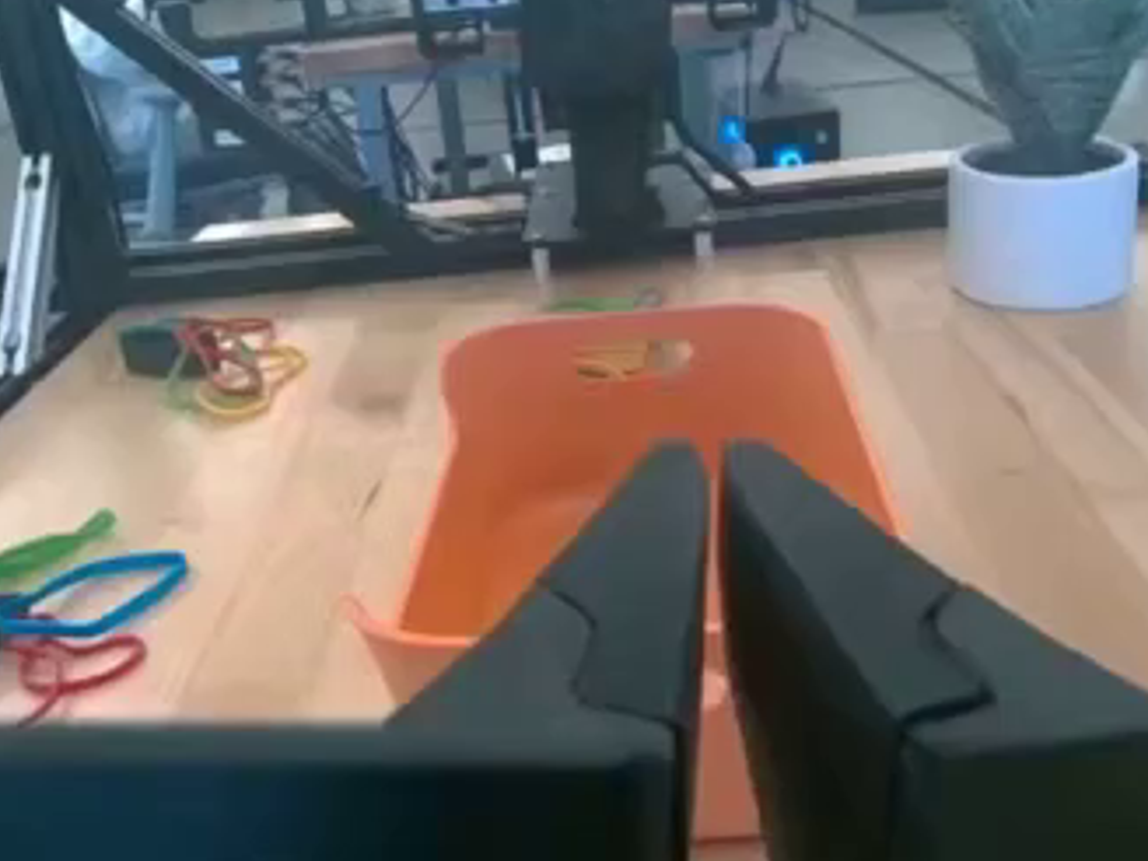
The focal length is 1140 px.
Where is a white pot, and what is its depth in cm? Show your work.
Position in the image: (1037, 225)
Endpoints: (950, 224), (1135, 224)
Span in pixels = 1135 − 950 = 185 px
True span ≈ 9.3 cm
Depth = focal length × true span / span in pixels = 1140 × 9.3 / 185 = 57.3 cm
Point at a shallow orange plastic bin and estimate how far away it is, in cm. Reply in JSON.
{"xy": [572, 390], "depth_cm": 45.0}
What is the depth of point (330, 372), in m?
0.629
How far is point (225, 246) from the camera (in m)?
0.807
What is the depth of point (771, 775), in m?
0.087
